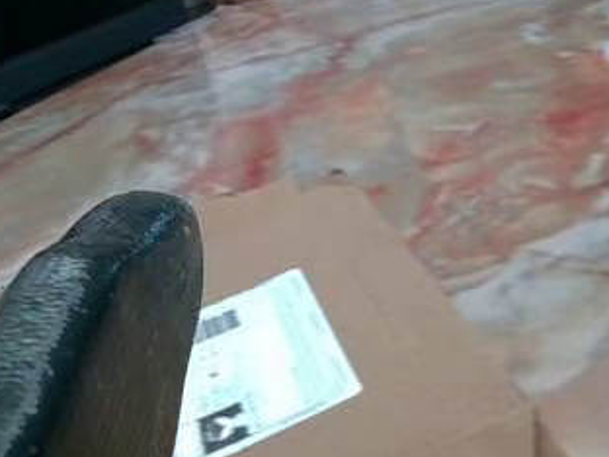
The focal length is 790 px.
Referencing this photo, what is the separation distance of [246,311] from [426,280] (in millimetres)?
78

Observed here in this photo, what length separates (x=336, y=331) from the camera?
0.983 feet

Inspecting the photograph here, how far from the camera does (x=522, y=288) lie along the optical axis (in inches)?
12.28

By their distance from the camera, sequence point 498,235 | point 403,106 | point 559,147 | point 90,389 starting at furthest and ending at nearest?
1. point 403,106
2. point 559,147
3. point 498,235
4. point 90,389

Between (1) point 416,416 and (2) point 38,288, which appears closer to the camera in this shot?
(2) point 38,288

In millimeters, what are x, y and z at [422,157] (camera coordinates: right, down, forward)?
(68, -42, 462)

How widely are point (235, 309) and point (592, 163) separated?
0.196 meters

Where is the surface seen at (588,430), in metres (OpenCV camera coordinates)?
(0.087, 0.062, 0.235)

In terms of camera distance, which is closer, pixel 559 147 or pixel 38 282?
pixel 38 282

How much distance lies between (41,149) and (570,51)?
1.469ft

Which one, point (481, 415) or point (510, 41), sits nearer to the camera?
point (481, 415)

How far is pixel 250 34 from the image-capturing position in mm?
928

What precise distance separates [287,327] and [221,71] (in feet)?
1.734

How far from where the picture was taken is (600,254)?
31.8cm

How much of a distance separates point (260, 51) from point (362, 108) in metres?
0.295

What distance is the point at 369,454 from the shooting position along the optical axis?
0.774ft

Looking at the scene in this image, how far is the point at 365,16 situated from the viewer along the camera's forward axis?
85.4 cm

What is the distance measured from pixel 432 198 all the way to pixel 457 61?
0.244 metres

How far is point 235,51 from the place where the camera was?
2.860 feet

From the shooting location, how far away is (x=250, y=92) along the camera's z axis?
2.273 ft

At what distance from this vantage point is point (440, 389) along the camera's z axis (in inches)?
9.80

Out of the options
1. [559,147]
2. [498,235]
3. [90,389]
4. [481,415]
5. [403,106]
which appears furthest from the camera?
[403,106]

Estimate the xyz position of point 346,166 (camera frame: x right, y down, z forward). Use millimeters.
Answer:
(25, -37, 479)
